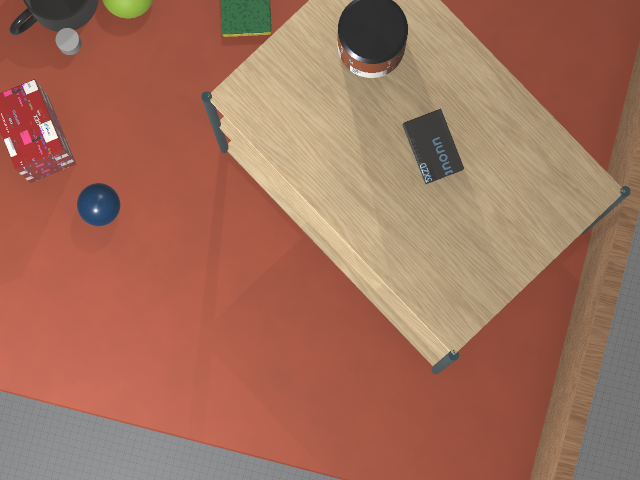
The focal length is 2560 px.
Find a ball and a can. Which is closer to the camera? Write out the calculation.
Ball: pixel (98, 204), depth ~ 320.4 cm
Can: pixel (372, 37), depth ~ 268.5 cm
Depths: 268.5 < 320.4
Closer to the camera: can
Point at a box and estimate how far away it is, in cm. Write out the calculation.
Location: (433, 146)
Edge pixels: (421, 116), (444, 176)
Size in pixels = sqrt((444 - 421)**2 + (176 - 116)**2) = 64 px
Actual size ~ 6.9 cm
Distance = focal length * actual size / size in pixels = 2560 * 6.9 / 64 = 276.0 cm
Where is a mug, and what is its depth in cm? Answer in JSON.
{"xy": [54, 14], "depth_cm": 327.6}
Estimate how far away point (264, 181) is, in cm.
324.7
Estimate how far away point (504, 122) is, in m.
2.788
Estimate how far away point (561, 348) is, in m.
3.241
